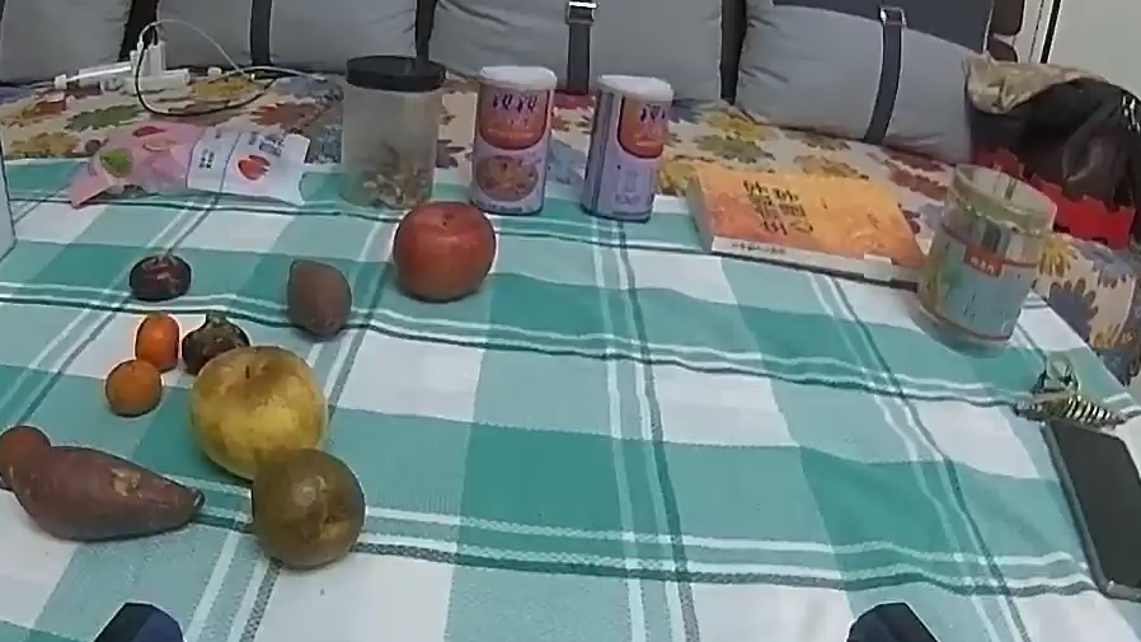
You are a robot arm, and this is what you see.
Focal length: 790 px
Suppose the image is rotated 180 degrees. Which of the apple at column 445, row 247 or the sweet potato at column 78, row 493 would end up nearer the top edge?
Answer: The sweet potato.
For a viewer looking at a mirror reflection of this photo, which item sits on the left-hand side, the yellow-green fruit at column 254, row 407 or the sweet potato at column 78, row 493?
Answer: The yellow-green fruit.
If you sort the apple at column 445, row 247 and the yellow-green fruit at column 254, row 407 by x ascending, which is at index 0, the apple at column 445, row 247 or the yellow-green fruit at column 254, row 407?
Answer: The yellow-green fruit.
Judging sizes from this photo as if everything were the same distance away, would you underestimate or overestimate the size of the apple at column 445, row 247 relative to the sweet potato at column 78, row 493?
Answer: Underestimate.
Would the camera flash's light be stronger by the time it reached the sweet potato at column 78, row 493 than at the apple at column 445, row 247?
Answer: Yes.
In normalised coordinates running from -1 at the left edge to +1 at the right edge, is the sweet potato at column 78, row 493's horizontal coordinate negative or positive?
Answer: Negative.
